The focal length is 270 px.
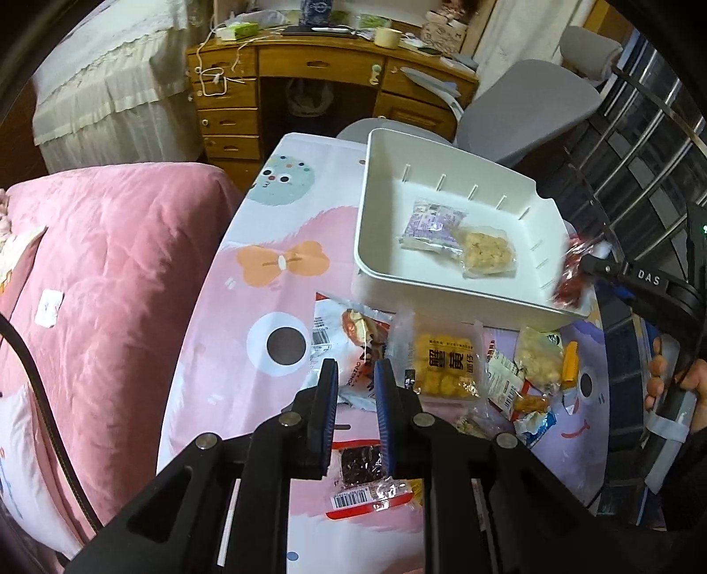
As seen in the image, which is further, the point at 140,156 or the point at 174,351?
the point at 140,156

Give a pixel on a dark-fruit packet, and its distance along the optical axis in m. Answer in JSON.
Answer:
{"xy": [367, 481], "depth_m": 0.217}

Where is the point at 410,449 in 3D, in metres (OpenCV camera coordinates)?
(0.017, 0.044, 0.069)

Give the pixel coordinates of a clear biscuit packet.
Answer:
(486, 252)

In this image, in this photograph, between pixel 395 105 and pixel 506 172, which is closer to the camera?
pixel 506 172

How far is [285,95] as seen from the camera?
1.095 meters

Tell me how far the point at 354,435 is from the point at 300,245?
0.229 metres

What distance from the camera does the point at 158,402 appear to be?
0.437 metres

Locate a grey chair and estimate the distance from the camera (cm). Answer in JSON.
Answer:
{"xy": [530, 119], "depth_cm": 42.7}

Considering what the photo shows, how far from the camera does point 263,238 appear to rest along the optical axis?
0.328 metres

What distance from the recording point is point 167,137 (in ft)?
2.976

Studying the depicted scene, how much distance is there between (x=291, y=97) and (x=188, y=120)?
560 millimetres

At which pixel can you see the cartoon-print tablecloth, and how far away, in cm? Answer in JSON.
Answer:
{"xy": [265, 265], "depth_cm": 31.2}

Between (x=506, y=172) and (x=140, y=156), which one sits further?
(x=140, y=156)

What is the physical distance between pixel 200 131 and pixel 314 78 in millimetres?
654

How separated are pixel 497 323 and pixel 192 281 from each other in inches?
23.49

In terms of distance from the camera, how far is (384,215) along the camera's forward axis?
1.204 feet

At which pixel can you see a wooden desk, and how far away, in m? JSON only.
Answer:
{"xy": [318, 75], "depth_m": 0.775}

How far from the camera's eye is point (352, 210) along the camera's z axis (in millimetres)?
366

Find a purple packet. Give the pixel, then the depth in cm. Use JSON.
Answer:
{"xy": [431, 225], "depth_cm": 31.6}

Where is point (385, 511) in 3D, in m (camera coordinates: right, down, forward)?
(0.034, 0.217, 0.215)

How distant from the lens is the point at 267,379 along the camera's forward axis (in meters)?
0.259

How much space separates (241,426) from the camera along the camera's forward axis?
0.235 m
